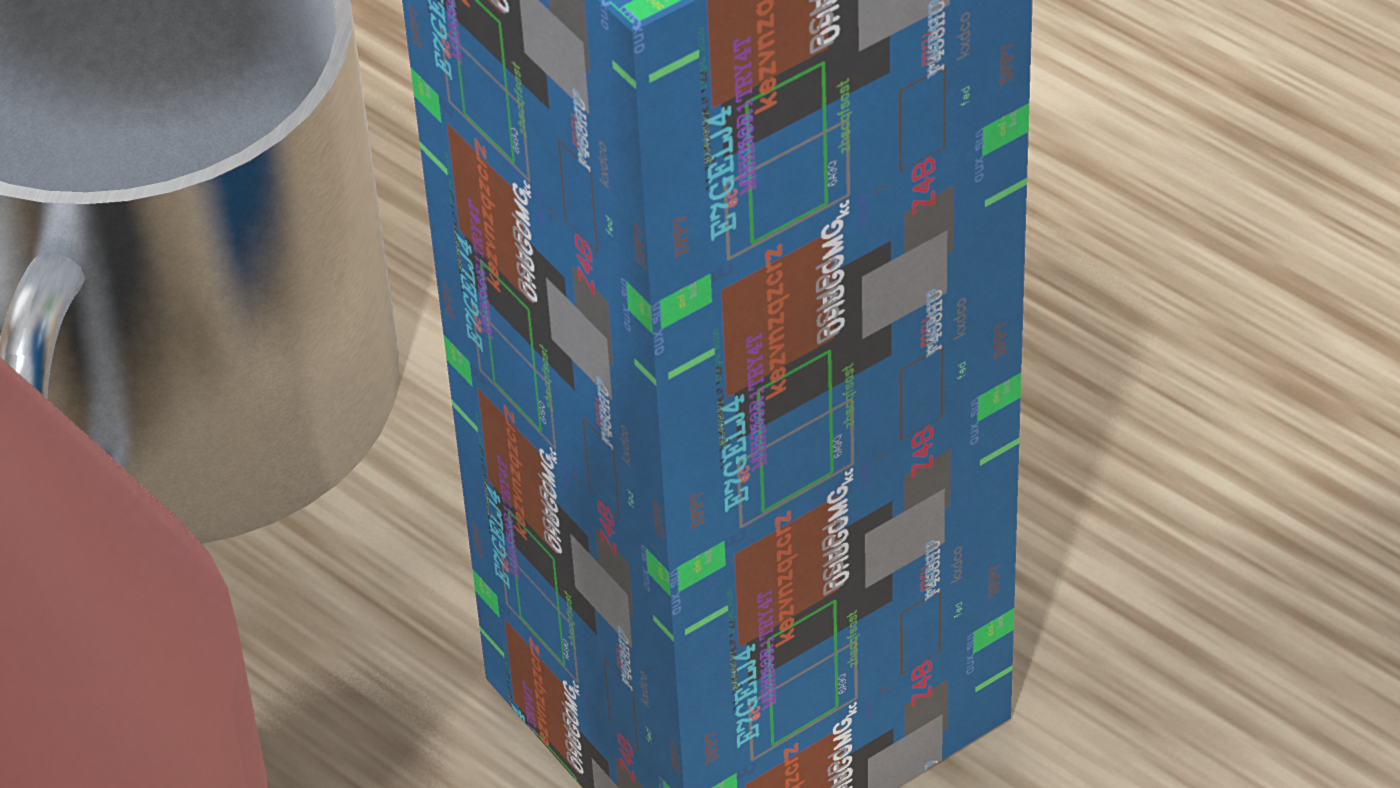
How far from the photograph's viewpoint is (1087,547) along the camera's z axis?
0.770 metres

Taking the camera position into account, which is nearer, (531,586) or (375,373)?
(531,586)

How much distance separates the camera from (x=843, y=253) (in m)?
0.621

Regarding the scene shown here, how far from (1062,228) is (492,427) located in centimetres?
18.7

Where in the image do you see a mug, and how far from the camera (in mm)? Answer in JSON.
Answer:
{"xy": [207, 271], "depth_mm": 728}

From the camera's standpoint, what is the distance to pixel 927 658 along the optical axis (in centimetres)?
71.0

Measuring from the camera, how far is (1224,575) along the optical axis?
30.06 inches

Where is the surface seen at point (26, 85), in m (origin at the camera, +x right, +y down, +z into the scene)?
(-0.134, -0.061, 0.793)

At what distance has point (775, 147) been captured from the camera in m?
0.595

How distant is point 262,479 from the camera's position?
0.772m

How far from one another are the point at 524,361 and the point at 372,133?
0.211 meters

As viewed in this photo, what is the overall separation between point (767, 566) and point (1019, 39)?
0.103 meters

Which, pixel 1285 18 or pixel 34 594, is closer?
pixel 34 594

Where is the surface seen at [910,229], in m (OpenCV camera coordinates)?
(0.033, -0.026, 0.628)

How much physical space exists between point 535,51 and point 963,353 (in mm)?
105

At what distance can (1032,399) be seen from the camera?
797mm

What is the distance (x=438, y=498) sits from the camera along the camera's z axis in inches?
30.90

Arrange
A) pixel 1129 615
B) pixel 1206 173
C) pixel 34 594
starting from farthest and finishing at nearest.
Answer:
1. pixel 1206 173
2. pixel 1129 615
3. pixel 34 594
